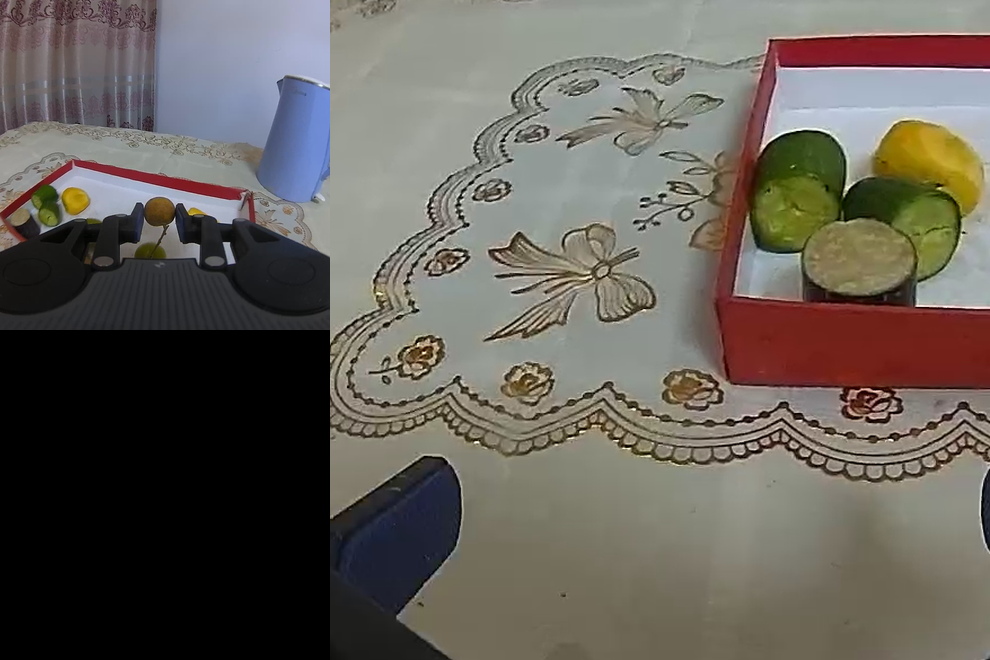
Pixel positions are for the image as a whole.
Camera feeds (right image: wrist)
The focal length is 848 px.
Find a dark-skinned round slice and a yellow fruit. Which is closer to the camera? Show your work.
Dark-skinned round slice: pixel (860, 264), depth ~ 23.6 cm
Yellow fruit: pixel (926, 165), depth ~ 29.6 cm
Comparison: 23.6 < 29.6
Closer to the camera: dark-skinned round slice
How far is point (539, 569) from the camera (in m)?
0.201
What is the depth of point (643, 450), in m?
0.231
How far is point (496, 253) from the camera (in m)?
0.316
